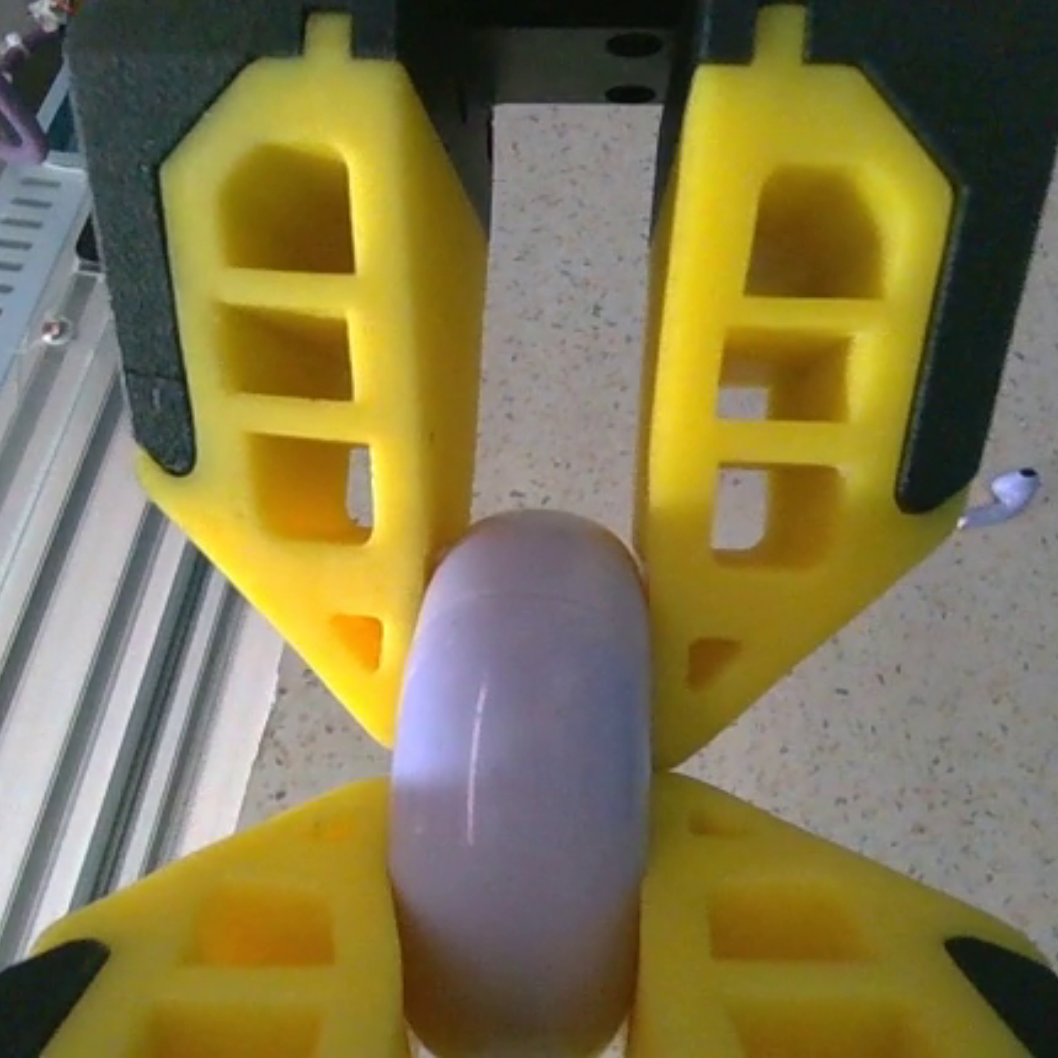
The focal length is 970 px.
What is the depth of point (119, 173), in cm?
7.4
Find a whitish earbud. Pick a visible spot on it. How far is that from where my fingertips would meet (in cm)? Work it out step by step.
Where the fingertips would meet: at (519, 835), depth ≈ 9.3 cm
Whitish earbud: at (1012, 490), depth ≈ 34.2 cm
Forward = object depth - fingertip depth = 34.2 - 9.3 = 24.9 cm
Right of the fingertips ≈ 17.9 cm
Down from the fingertips ≈ -3.0 cm
Straight-line distance = sqrt(forward^2 + right^2 + down^2) = sqrt(24.9^2 + 17.9^2 + (-3.0)^2) = 30.8 cm
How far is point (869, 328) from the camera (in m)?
0.073
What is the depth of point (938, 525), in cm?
7.7
